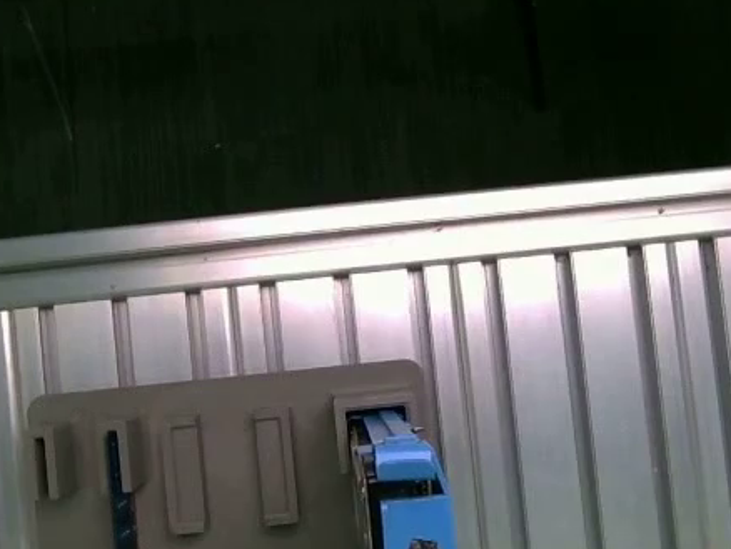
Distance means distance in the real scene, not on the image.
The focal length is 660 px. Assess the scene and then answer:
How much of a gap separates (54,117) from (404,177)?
2.089 feet

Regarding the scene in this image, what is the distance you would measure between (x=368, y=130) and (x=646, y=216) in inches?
34.37

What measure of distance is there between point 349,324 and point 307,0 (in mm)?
1018

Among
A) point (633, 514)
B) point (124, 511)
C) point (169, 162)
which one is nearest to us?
point (124, 511)

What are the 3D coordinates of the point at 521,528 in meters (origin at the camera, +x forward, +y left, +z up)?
(0.343, -0.082, -0.134)

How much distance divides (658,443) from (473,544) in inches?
4.43

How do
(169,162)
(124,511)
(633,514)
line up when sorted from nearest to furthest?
(124,511) < (633,514) < (169,162)

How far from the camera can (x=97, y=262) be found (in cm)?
34.9

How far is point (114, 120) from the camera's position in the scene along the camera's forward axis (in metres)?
1.183

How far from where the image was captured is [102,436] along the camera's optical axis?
1.018 ft

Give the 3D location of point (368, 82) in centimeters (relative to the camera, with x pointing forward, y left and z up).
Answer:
(120.5, -0.4, 34.4)

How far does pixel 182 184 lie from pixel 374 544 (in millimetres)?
1061

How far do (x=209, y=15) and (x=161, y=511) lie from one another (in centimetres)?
107.5

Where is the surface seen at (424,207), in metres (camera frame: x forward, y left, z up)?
(0.357, -0.031, 0.035)

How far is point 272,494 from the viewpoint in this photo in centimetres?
32.6

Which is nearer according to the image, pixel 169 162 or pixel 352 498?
pixel 352 498

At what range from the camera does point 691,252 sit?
0.360 meters

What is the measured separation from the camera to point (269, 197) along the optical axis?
1.172m

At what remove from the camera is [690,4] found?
1235 mm

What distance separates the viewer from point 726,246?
1.183ft

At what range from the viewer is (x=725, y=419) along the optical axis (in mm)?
351

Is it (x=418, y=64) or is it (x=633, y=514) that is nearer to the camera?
(x=633, y=514)
